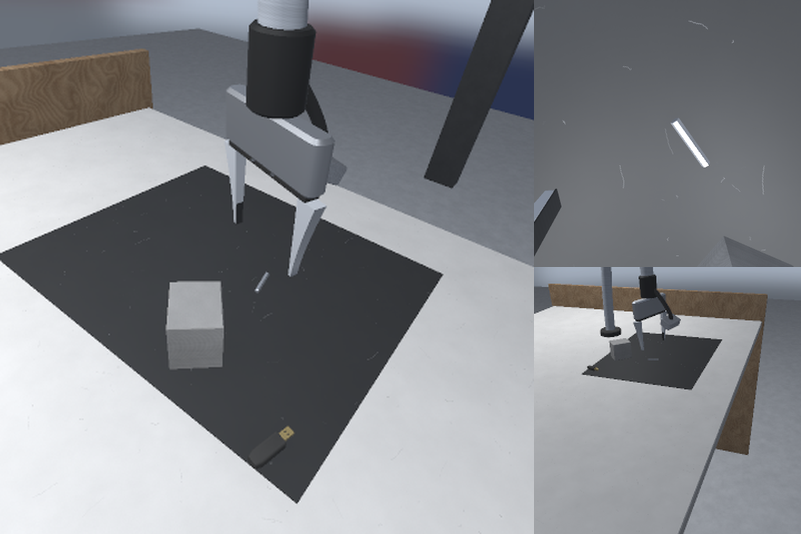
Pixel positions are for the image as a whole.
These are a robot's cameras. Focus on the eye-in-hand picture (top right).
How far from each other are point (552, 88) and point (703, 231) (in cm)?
14.3

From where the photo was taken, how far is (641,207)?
0.546ft

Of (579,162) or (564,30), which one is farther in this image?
(579,162)

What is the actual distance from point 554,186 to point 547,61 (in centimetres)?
8.5

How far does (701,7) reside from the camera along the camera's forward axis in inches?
4.56

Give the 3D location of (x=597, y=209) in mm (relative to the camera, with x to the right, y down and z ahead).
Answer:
(-51, 55, 168)

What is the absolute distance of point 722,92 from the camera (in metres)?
0.133

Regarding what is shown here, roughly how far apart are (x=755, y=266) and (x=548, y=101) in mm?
174

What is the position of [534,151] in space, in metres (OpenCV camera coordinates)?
(-0.087, 0.012, 0.148)

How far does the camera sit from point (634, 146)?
0.147 m

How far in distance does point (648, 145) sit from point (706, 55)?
62 millimetres

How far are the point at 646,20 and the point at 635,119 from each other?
2.14 inches

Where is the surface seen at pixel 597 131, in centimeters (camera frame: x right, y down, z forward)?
(-4.4, -0.1, 14.3)

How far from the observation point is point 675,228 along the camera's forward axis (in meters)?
0.174

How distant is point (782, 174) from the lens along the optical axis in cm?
15.5

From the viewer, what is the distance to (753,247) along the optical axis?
0.594 feet

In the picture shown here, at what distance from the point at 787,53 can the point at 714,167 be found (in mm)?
77

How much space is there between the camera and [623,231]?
0.176 metres

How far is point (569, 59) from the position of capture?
12.5cm
